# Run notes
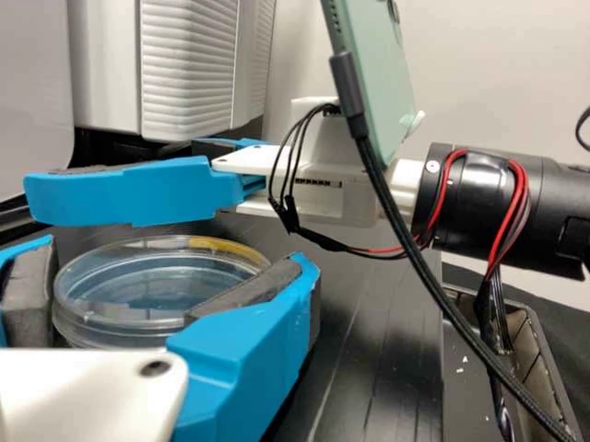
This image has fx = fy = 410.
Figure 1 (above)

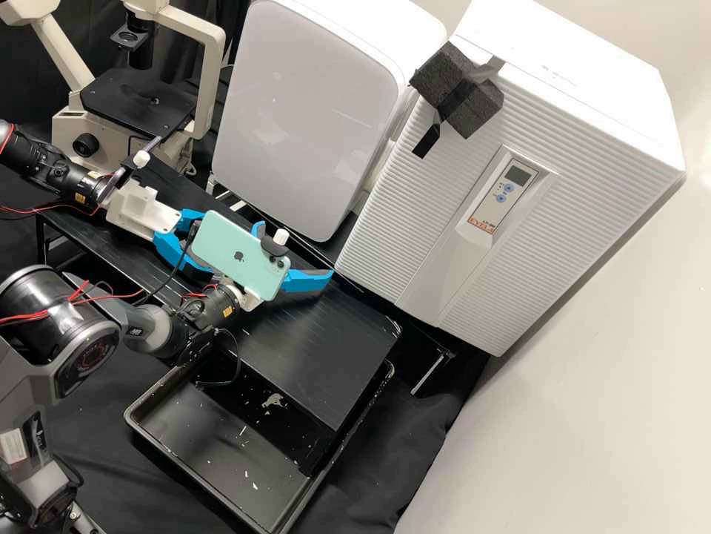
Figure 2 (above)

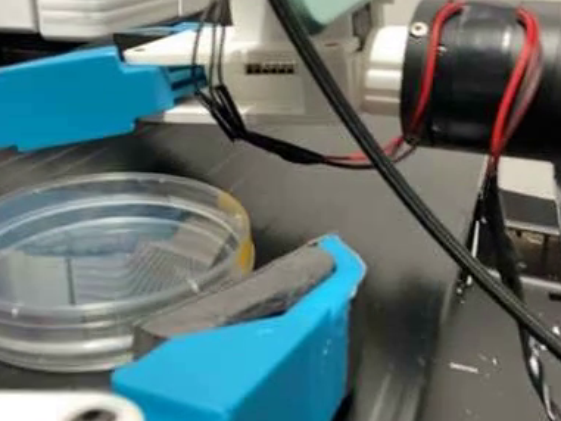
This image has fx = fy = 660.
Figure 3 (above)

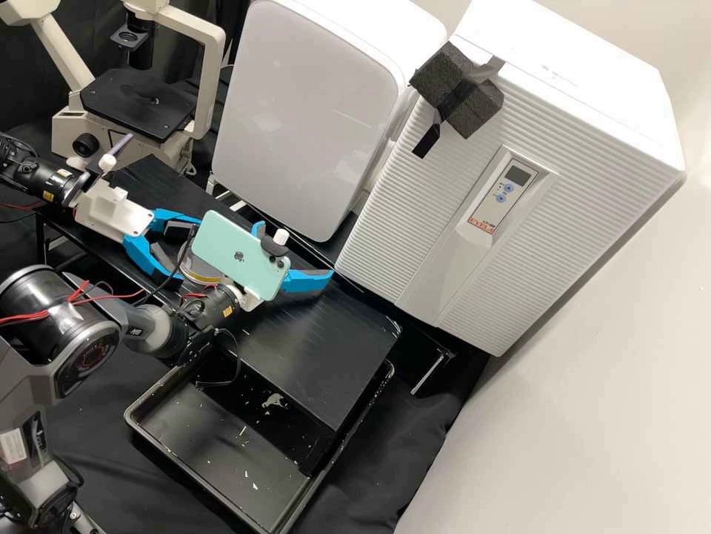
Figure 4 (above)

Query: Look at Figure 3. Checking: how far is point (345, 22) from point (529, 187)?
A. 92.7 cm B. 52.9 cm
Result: B
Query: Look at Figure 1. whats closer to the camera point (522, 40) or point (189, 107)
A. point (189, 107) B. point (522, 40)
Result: A
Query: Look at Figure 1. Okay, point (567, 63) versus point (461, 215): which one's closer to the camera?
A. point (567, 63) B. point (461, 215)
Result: B
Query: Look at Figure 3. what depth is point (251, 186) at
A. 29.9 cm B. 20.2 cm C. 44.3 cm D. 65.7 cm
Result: A
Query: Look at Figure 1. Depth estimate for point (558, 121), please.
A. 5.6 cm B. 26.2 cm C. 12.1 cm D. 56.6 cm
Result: D
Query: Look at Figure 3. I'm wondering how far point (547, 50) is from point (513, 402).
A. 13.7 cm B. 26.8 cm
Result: B
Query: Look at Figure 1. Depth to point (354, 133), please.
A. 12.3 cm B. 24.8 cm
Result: A
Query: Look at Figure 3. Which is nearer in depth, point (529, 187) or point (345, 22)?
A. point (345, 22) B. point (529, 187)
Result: A
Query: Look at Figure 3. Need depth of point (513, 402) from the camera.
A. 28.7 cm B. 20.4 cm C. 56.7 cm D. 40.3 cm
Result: D
